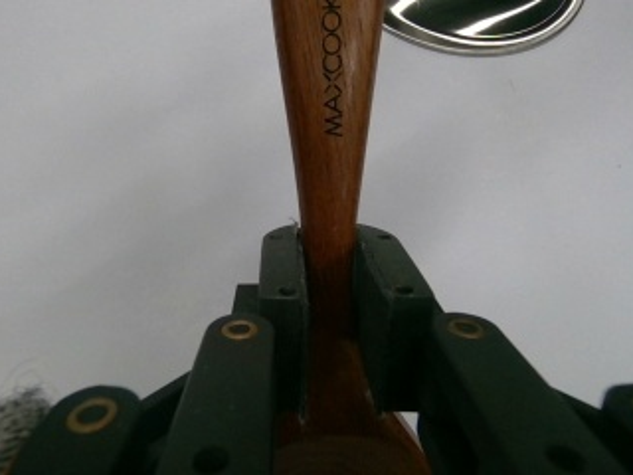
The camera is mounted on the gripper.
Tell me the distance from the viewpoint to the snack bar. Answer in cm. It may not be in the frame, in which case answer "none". none
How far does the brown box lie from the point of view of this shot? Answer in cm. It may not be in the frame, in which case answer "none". none
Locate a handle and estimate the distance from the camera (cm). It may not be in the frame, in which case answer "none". (327, 109), 8cm
